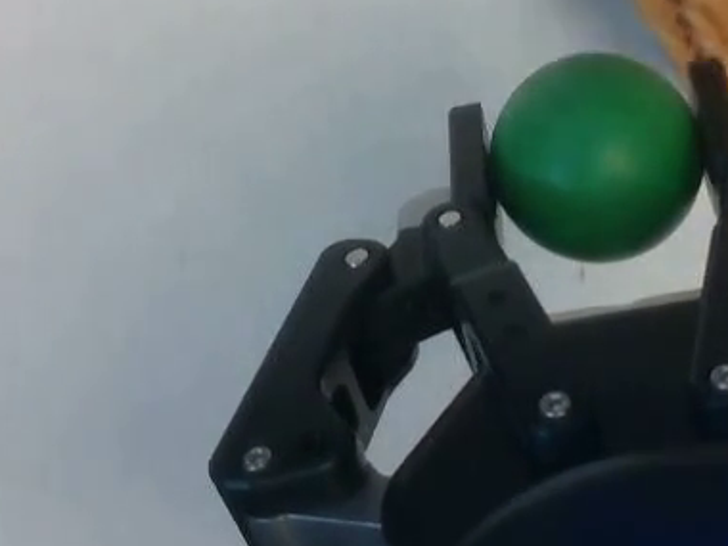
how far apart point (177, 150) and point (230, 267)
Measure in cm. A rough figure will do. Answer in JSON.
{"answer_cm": 5}
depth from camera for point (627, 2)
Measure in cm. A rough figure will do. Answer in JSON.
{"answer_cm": 37}
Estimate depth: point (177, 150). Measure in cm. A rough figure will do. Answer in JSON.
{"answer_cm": 42}
